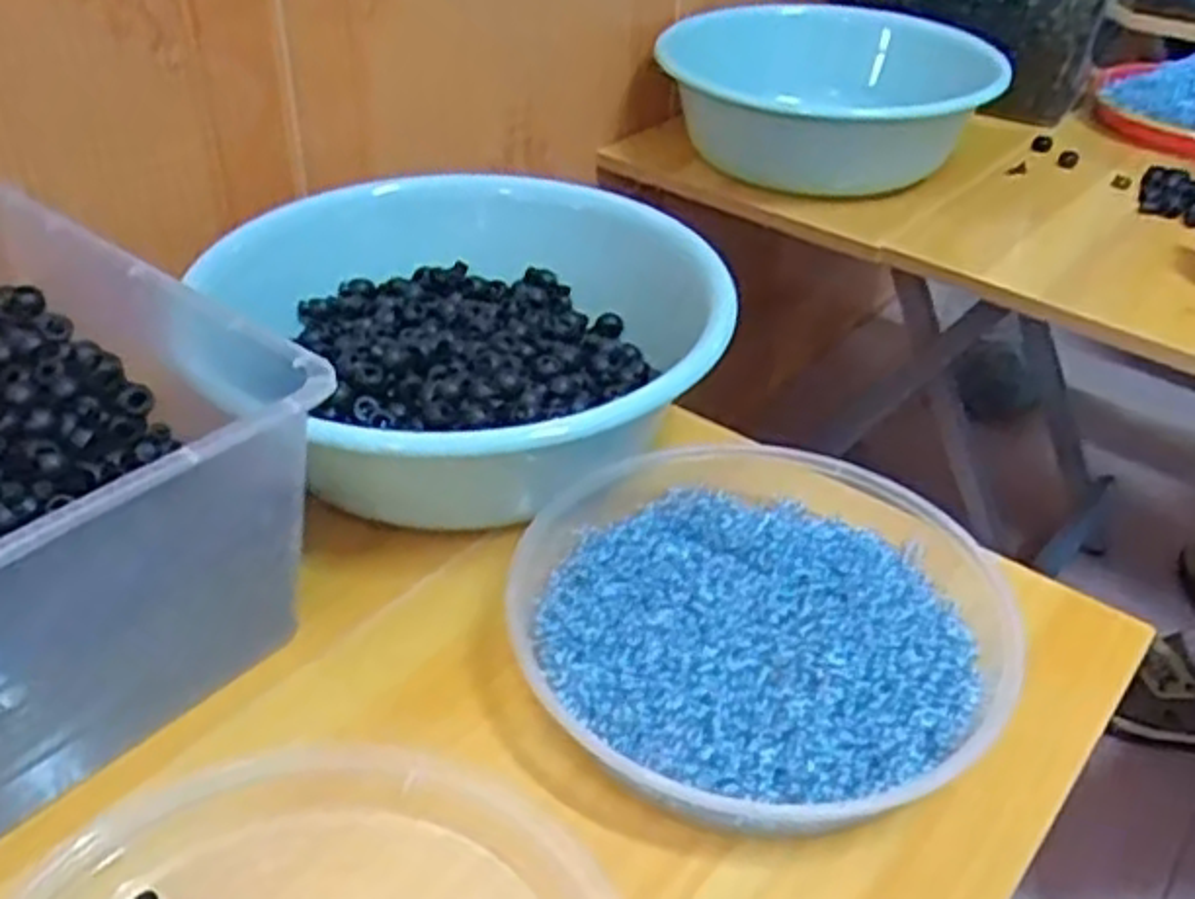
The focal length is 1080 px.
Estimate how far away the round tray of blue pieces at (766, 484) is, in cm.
51.7
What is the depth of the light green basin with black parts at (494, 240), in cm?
63.0
